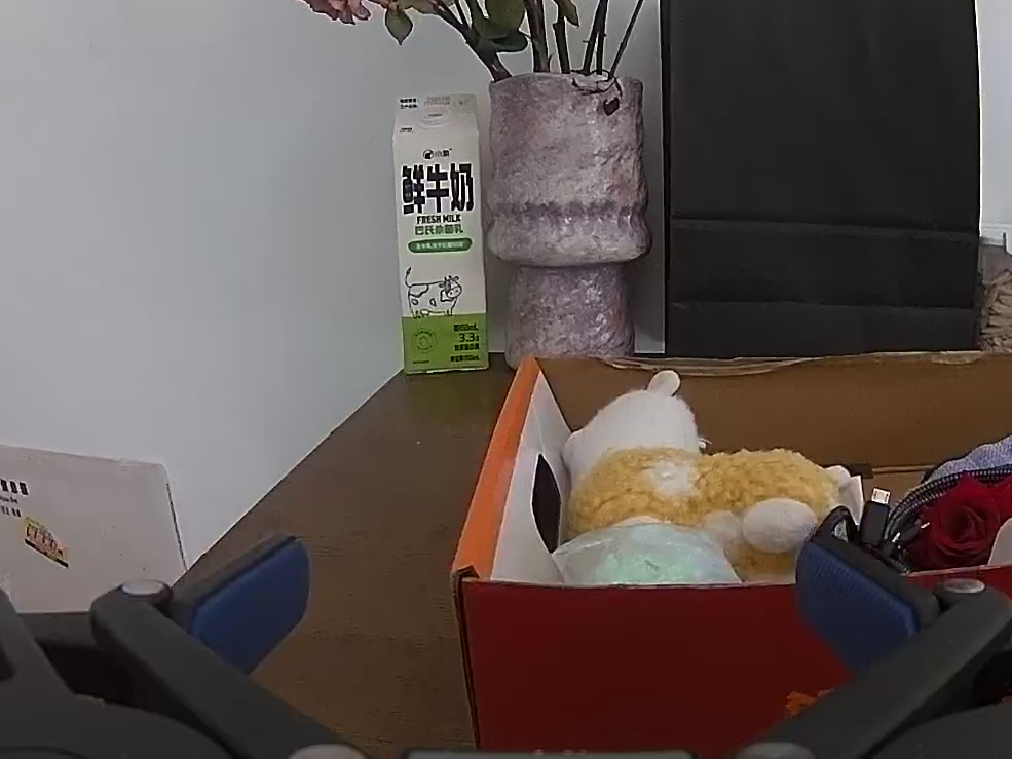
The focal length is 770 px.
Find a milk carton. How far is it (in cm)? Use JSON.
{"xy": [437, 135], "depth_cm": 59.8}
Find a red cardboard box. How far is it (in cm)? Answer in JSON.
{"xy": [568, 668], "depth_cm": 18.7}
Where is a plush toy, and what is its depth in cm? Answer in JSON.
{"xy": [637, 463], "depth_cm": 28.2}
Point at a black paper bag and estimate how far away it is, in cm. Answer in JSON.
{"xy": [819, 107], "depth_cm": 54.3}
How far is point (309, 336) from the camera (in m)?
0.753
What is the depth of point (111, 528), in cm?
85.3
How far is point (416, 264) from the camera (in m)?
0.617
